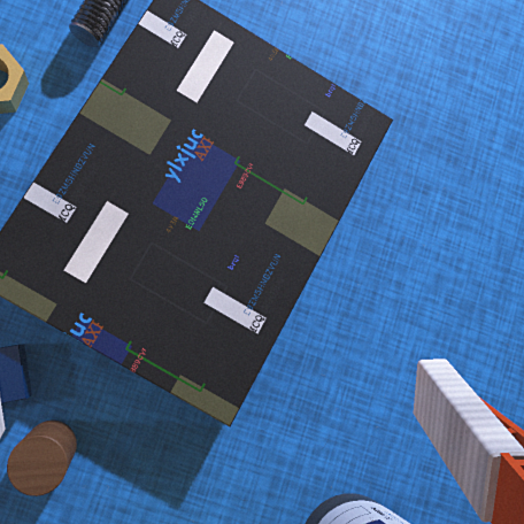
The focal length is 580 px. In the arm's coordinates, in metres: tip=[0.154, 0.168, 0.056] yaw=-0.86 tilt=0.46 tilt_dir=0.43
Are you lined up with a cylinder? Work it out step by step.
Cylinder: at (41, 459)
Spot straight below the gripper: (167, 365)
Offset right in the picture ≈ -0.059 m
Offset up in the picture ≈ -0.038 m
Picture right, in the arm's axes = (cos(yaw), sin(yaw)) = (cos(-0.86), sin(-0.86)) = (0.652, -0.758)
Picture up, in the arm's axes = (-sin(yaw), cos(yaw)) = (0.758, 0.652)
Move = offset right × picture right + offset up × picture up = -0.059 × (0.652, -0.758) + (-0.038) × (0.758, 0.652) = (-0.067, 0.020) m
Goal = tip + move = (0.154, 0.168) + (-0.067, 0.020) = (0.087, 0.188) m
Length of the move = √((-0.067)² + 0.020²) = 0.070 m
Lined up (within 0.02 m)? 0.070 ≥ 0.02, so no
